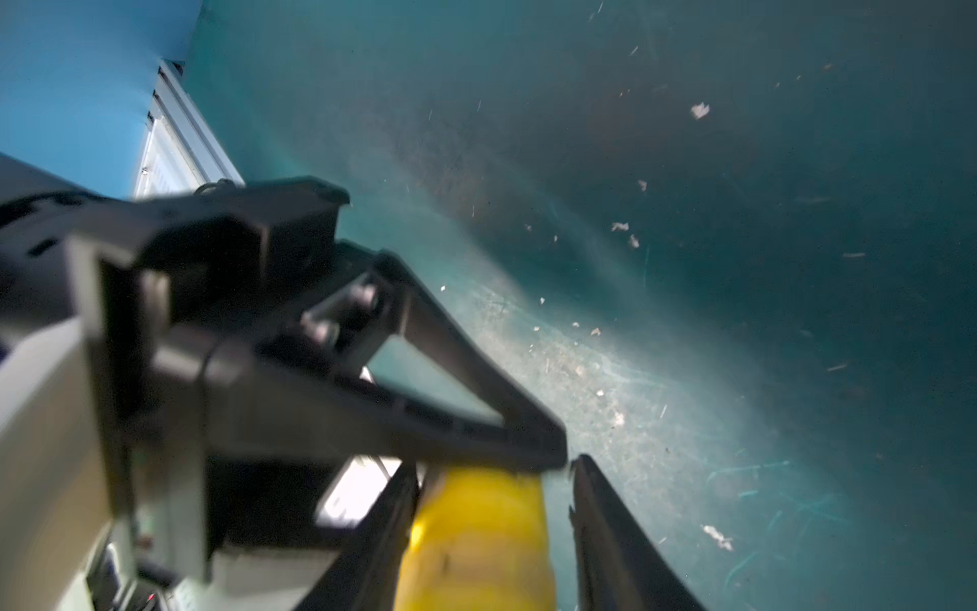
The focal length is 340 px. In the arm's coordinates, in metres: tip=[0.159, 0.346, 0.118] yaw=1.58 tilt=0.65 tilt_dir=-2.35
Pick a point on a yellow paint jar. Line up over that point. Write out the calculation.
Yellow paint jar: pixel (476, 539)
Where the gripper would land: (491, 482)
Error right in the image ≈ 0.008 m (measured in the arm's xy plane; from this camera angle, the point appears left of the landing spot)
Error up in the image ≈ 0.001 m
Image right, in the arm's axes = (cos(yaw), sin(yaw)) = (cos(1.58), sin(1.58)) = (-0.009, 1.000)
Image up, in the arm's axes = (-sin(yaw), cos(yaw)) = (-1.000, -0.009)
Move = error right × image right + error up × image up = 0.008 × (-0.009, 1.000) + 0.001 × (-1.000, -0.009) = (-0.001, 0.008) m
New position = tip + move = (0.159, 0.346) + (-0.001, 0.008) = (0.158, 0.354) m
Length of the move = √((-0.001)² + 0.008²) = 0.008 m
Lined up to begin with (within 0.02 m)? 0.008 < 0.02, so yes
